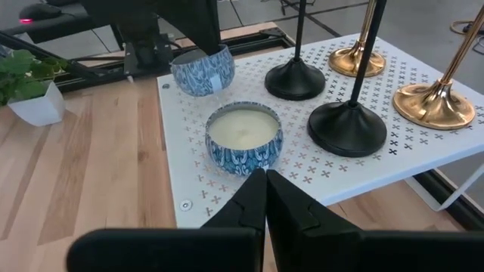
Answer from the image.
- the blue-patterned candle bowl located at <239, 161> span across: 5.7 cm.
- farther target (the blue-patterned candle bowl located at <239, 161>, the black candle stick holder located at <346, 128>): The black candle stick holder.
